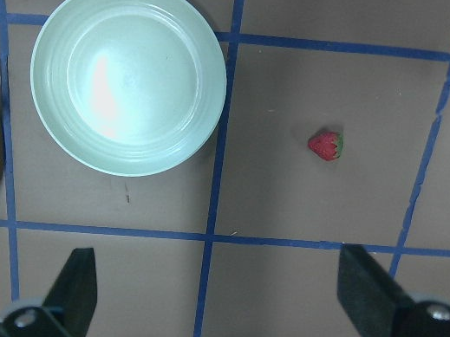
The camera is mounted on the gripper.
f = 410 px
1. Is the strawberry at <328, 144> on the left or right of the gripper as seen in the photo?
right
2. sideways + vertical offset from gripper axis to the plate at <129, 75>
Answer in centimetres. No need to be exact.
It's 8cm to the left and 7cm up in the gripper's frame.
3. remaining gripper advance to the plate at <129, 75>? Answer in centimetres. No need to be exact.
Estimated 29cm.
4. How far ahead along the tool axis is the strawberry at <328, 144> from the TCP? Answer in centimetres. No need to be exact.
About 28cm, forward only.
